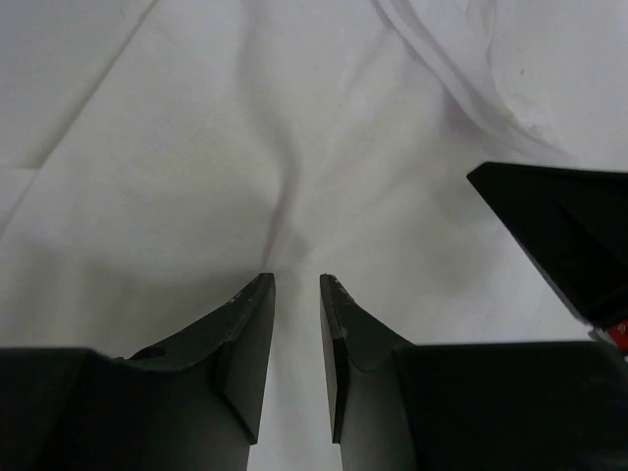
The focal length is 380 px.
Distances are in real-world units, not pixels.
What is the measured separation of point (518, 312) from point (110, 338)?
29.1 centimetres

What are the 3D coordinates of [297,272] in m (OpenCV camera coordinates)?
(-0.004, 0.014, 0.167)

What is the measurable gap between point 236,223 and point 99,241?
4.8 cm

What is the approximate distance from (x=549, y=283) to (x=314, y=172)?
0.363ft

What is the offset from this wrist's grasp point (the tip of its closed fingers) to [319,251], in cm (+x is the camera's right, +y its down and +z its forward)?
(1.0, -1.2, 2.3)

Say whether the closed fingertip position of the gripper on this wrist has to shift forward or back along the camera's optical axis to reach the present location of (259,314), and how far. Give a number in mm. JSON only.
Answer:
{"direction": "back", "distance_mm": 32}

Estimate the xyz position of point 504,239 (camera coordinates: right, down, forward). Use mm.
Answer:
(141, -1, 270)

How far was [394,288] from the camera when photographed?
8.13 inches

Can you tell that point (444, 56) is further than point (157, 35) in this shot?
Yes

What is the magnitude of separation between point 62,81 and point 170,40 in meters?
0.036

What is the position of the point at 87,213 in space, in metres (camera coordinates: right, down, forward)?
(-0.067, -0.009, 0.117)

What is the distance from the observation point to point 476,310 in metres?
0.260

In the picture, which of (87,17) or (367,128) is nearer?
(87,17)

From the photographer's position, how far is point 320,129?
0.539 ft

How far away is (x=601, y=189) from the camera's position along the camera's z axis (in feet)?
0.519

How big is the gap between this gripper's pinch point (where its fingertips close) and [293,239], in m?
0.022

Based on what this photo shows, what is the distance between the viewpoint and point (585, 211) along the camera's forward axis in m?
0.159

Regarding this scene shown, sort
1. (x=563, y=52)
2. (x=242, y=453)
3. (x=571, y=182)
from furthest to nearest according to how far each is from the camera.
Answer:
(x=563, y=52), (x=571, y=182), (x=242, y=453)

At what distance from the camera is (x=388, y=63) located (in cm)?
18.2

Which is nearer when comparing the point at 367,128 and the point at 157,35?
the point at 157,35

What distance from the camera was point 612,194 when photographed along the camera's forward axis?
15.6 centimetres

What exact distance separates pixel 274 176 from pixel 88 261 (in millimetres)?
73

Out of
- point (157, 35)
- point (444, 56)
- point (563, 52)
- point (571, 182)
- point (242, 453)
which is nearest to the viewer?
point (242, 453)

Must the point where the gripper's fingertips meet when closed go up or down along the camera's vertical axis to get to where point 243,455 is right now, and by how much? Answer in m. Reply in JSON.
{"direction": "down", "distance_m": 0.035}

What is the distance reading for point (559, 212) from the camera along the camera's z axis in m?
0.164

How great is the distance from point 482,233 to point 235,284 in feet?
0.579

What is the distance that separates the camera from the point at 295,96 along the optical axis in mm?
155
